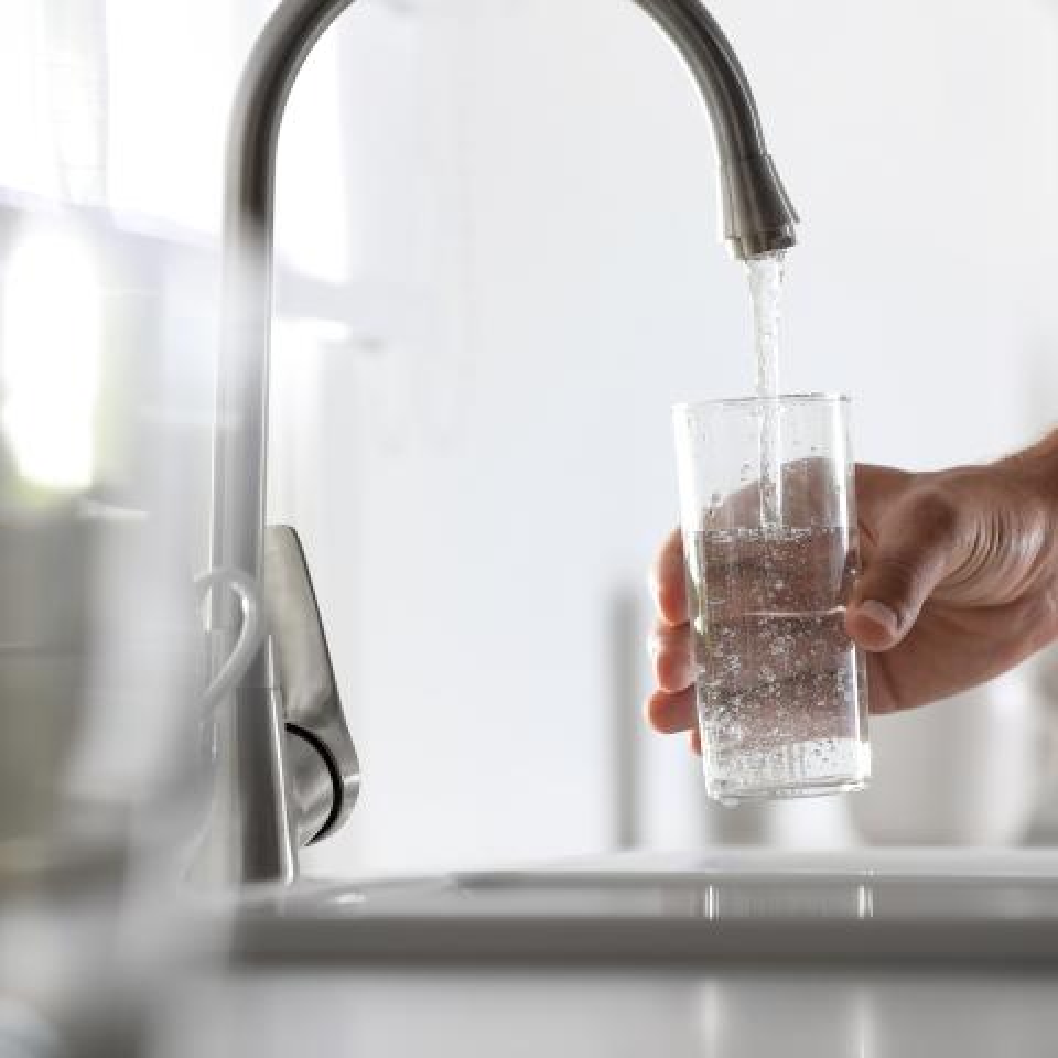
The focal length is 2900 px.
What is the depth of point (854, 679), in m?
1.025
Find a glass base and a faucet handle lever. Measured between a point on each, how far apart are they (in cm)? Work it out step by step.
Glass base: at (787, 772), depth ≈ 101.1 cm
Faucet handle lever: at (307, 695), depth ≈ 102.4 cm
Offset across the image ≈ 17.1 cm
Depth offset = 102.4 − 101.1 = 1.3 cm
Distance = √(offset across the image² + depth offset²) = √(17.1² + 1.3²) = 17.1 cm
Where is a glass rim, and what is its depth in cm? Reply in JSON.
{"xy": [759, 402], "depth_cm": 100.0}
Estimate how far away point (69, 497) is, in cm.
65.0
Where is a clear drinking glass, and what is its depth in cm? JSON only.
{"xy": [774, 594], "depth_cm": 100.9}
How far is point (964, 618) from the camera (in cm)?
147.7
